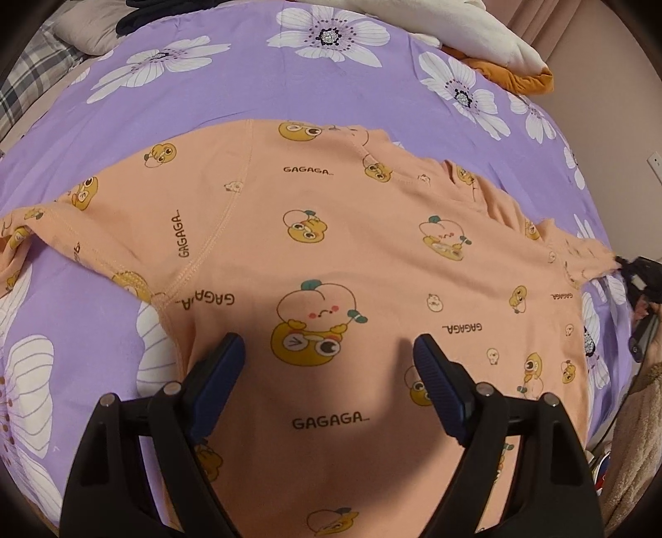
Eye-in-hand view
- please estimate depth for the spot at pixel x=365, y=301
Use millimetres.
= 133
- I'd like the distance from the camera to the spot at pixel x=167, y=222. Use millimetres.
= 121
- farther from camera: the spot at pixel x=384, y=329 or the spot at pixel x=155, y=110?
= spot at pixel x=155, y=110
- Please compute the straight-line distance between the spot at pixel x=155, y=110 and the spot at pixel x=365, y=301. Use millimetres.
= 270
